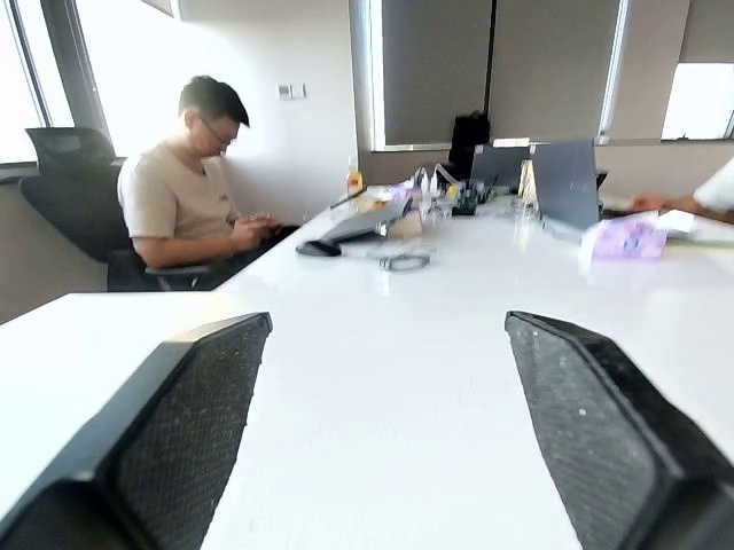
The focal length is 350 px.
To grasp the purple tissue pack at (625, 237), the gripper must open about 8 cm.
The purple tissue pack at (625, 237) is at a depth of 64 cm.
